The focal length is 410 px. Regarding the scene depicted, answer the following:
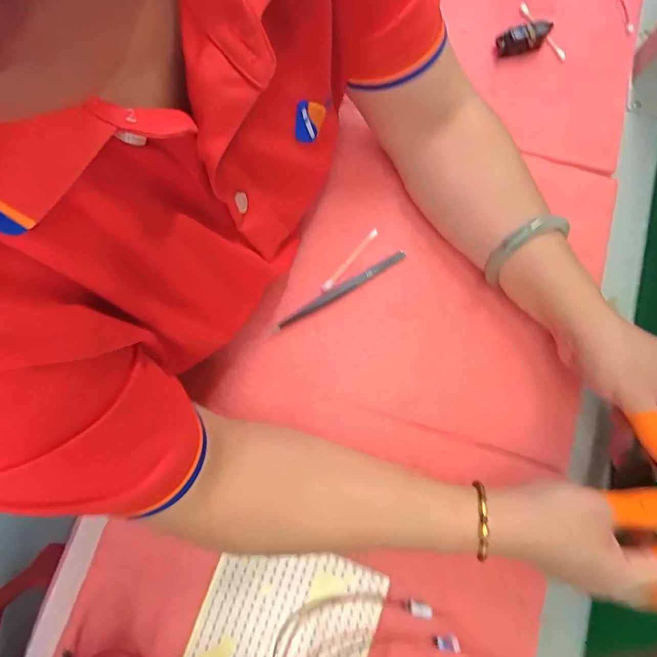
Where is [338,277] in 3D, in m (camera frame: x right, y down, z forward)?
(0.009, -0.045, 0.361)

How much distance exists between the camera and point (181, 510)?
0.817ft

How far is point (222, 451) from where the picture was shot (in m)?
0.263

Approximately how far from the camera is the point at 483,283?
0.363 m

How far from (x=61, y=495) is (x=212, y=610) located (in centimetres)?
17.4

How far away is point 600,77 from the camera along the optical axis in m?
0.403

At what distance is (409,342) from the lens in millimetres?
352

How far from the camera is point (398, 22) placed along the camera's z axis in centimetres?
26.0

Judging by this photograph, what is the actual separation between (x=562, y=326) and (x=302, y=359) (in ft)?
0.659

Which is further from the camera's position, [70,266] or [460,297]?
[460,297]

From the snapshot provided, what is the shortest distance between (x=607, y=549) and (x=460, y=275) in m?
0.221

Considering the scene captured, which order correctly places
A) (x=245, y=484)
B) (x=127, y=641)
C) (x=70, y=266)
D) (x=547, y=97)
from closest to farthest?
1. (x=70, y=266)
2. (x=245, y=484)
3. (x=127, y=641)
4. (x=547, y=97)

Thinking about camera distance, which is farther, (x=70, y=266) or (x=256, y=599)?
(x=256, y=599)

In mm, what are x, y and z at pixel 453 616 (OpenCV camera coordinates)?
(90, 208, 297)

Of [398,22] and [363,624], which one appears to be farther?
[363,624]

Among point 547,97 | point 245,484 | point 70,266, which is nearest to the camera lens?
point 70,266

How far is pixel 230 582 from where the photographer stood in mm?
310

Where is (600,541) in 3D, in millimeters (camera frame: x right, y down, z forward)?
(158, 123, 239)

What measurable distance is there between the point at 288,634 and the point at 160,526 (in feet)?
0.450

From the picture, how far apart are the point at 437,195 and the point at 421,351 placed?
129mm

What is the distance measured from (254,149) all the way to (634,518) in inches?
12.34

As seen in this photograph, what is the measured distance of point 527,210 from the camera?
316 millimetres

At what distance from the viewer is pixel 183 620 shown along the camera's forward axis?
0.304m
